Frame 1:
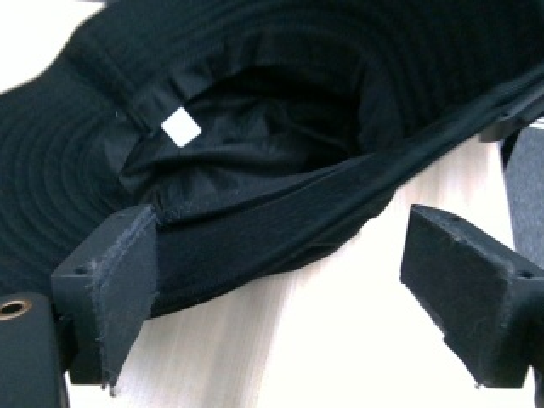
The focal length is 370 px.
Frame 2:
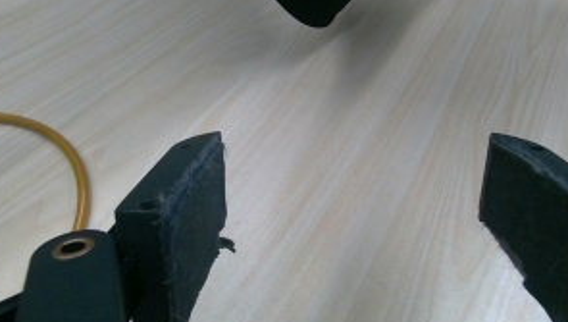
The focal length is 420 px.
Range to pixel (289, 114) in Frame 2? It's 249 millimeters away.
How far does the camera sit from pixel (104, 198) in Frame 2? 213 millimeters or so.
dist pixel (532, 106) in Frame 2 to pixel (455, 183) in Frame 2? About 91 millimeters apart.
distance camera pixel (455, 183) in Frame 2 216 millimeters from the camera.
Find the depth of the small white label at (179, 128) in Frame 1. It's about 277 millimeters away.
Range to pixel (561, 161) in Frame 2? 82 millimeters or so.
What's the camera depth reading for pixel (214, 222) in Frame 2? Close to 96 millimeters.
